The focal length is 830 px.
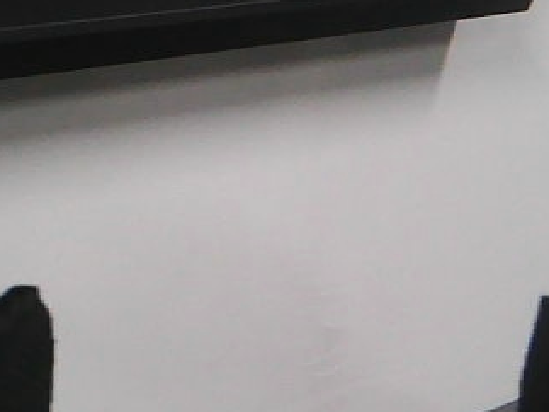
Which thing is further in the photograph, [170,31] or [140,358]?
[140,358]

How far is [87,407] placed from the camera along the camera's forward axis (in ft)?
1.65

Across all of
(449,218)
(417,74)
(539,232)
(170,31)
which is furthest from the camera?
(539,232)

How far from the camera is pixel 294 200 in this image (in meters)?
0.51

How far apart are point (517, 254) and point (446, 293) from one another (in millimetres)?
63

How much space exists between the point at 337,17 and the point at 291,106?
0.09 meters

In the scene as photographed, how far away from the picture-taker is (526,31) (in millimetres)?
543

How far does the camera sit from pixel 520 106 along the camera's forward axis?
22.06 inches

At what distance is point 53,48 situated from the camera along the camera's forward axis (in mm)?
358

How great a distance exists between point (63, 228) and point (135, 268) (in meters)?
0.05

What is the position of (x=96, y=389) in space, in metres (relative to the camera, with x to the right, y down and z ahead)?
(-0.103, 0.104, 0.501)

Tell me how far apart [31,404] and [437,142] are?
46.9 centimetres

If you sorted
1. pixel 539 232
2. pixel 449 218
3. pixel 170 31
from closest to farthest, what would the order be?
pixel 170 31
pixel 449 218
pixel 539 232

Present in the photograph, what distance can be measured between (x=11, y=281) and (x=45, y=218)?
38mm

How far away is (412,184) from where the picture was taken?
0.55 m

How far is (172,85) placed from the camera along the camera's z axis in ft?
1.51

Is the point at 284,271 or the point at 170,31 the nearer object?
the point at 170,31

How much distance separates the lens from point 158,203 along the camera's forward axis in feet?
1.57

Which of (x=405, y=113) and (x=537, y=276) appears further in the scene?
(x=537, y=276)

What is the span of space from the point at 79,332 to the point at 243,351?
10.5cm

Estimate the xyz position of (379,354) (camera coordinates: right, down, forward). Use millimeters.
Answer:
(72, 100, 580)

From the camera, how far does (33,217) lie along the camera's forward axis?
0.45 meters

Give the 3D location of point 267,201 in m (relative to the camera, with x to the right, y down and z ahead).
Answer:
(-0.004, -0.003, 0.506)
